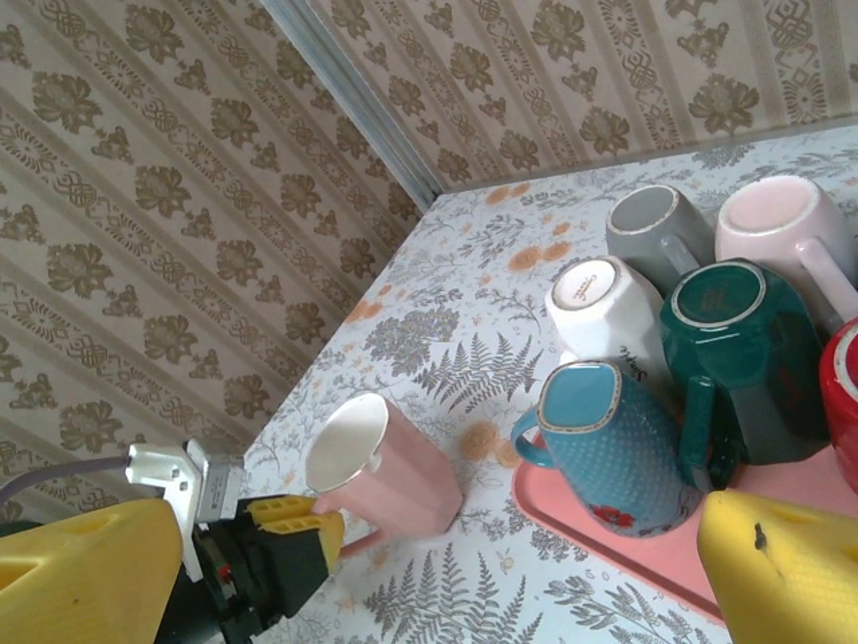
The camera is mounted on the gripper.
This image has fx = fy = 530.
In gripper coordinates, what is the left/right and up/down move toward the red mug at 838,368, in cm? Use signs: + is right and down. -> 19.1, 5.1
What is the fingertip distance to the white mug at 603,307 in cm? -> 25.8
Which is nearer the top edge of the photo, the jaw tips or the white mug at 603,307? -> the white mug at 603,307
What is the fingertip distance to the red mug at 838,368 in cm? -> 24.3
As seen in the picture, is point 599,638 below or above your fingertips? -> below
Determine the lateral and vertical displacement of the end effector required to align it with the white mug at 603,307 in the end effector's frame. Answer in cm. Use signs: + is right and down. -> 10.7, 5.8
